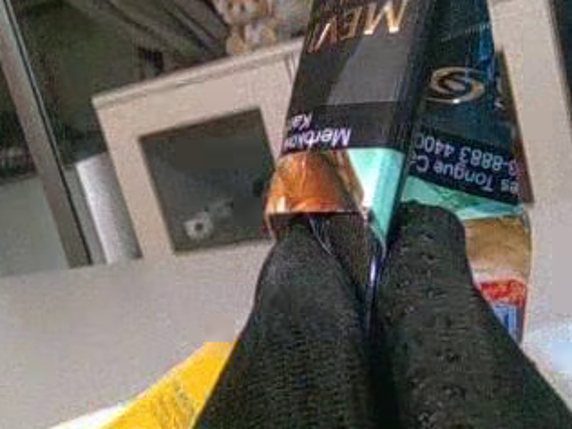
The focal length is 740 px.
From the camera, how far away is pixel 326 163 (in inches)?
3.92

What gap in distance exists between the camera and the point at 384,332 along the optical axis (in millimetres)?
77

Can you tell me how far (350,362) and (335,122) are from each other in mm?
43

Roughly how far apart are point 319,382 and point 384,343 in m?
0.013

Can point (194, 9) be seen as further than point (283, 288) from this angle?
Yes

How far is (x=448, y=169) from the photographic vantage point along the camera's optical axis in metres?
0.115

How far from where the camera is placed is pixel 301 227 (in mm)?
99

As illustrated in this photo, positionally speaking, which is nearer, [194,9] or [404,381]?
[404,381]

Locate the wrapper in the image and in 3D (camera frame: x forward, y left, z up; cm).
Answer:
(395, 37), at (10.1, -1.5, 2.5)

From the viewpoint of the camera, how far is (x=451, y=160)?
0.115 m

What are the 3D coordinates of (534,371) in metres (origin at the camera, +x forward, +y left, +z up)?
(0.068, -0.023, -0.015)

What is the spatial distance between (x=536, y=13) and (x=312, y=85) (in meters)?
0.933

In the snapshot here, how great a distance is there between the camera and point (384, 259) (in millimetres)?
91

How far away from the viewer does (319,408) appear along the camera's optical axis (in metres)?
0.063

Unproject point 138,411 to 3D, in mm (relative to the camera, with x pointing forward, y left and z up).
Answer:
(300, 59, -80)

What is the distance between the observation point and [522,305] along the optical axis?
11.7 centimetres

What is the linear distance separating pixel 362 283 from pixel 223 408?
0.092 feet

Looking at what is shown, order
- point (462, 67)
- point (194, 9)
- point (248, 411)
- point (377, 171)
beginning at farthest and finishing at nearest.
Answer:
point (194, 9), point (462, 67), point (377, 171), point (248, 411)
